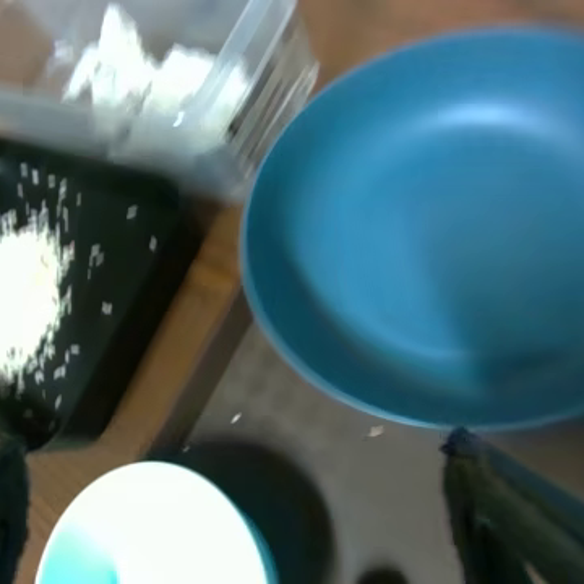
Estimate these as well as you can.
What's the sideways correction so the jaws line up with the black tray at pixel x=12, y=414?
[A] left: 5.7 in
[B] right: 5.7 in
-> A
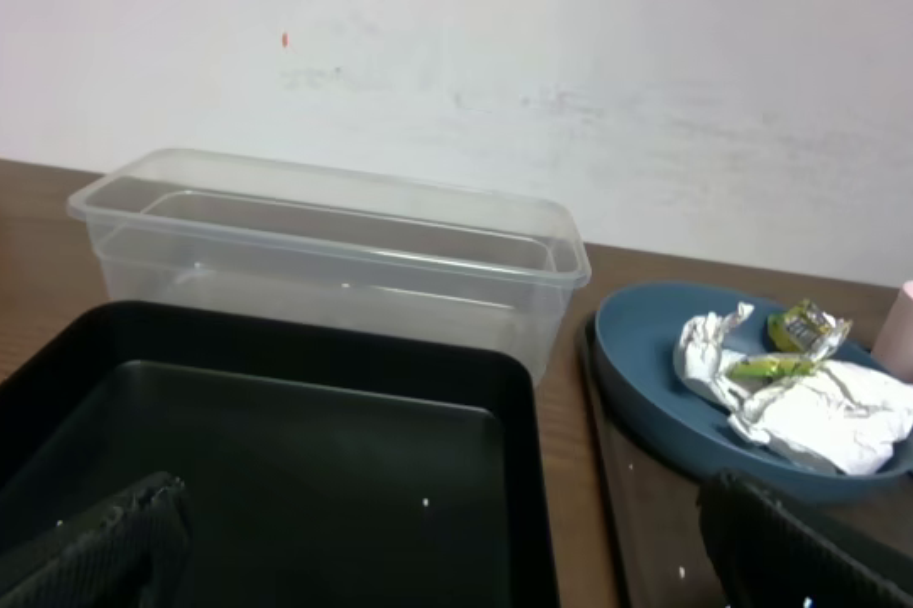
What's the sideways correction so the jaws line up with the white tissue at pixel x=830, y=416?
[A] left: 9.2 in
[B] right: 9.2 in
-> B
